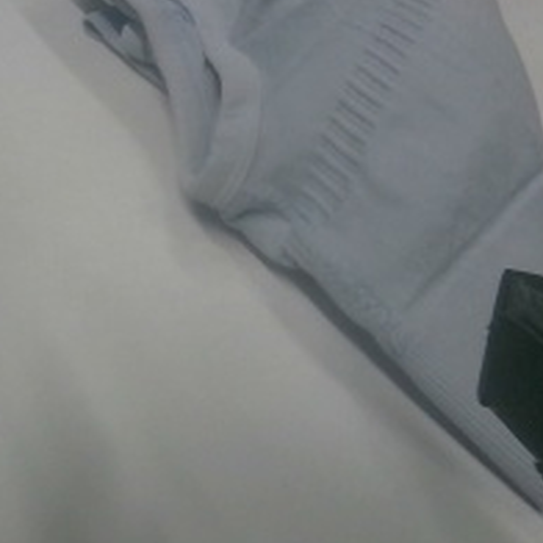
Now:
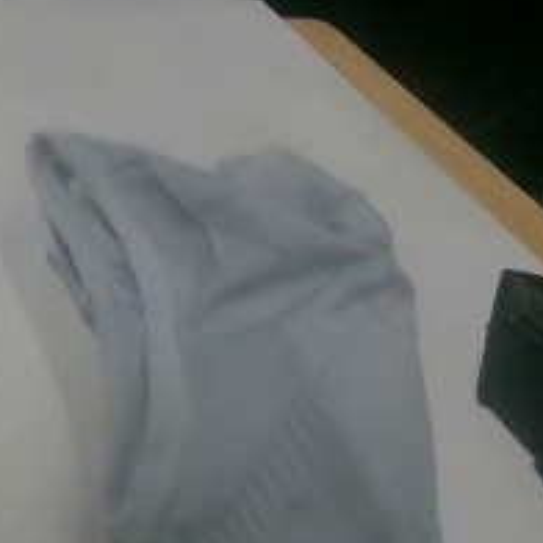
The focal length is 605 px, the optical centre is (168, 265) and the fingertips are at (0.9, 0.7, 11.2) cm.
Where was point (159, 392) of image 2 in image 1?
[227, 72]
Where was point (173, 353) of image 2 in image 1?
[232, 51]
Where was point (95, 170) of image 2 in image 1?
out of view
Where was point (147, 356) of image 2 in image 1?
[207, 55]
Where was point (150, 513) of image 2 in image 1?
[241, 159]
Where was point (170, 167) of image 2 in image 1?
out of view
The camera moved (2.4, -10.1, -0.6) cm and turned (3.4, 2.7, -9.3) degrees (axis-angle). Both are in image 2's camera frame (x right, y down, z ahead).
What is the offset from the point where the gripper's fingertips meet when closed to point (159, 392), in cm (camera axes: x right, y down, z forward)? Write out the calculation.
Match in image 1: (227, 72)
Lens distortion: small
With the camera's turn undone = (227, 72) rotated by (-3.4, -2.7, 9.3) degrees = (225, 121)
Shift in y = 121 - 392 = -271 px
Pixels from centre = 121 - 265 = -144 px
Depth = (focal length × move down - pixels from centre × move ahead) / shift = (605 × (-10.1) - (-144) × (-0.6)) / (-271) = (-6110.5 - 86.4) / (-271) = -6196.9 / (-271) = 22.9 cm
Right of the camera = (x - centre x) × depth / focal length = (159 - 168) × 22.9 / 605 = -0.3 cm
Down from the camera = (y - centre y) × depth / focal length = (392 - 265) × 22.9 / 605 = 4.8 cm
Offset = (right, down, depth) - fingertips = (-0.3, 4.8, 22.9) - (0.9, 0.7, 11.2) = (-1.2, 4.1, 11.7) cm
Would the fingertips close on that exact spot? no
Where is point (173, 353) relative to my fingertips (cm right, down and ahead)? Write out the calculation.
Match in image 1: (232, 51)
Lens distortion: small
With the camera's turn undone = (232, 51) rotated by (-3.4, -2.7, 9.3) degrees = (233, 102)
Shift in y = 102 - 353 = -251 px
Pixels from centre = 102 - 265 = -163 px
Depth = (focal length × move down - pixels from centre × move ahead) / shift = (605 × (-10.1) - (-163) × (-0.6)) / (-251) = (-6110.5 - 97.8) / (-251) = -6208.3 / (-251) = 24.7 cm
Right of the camera = (x - centre x) × depth / focal length = (173 - 168) × 24.7 / 605 = 0.2 cm
Down from the camera = (y - centre y) × depth / focal length = (353 - 265) × 24.7 / 605 = 3.6 cm
Offset = (right, down, depth) - fingertips = (0.2, 3.6, 24.7) - (0.9, 0.7, 11.2) = (-0.7, 2.9, 13.5) cm
Would the fingertips close on that exact spot? no
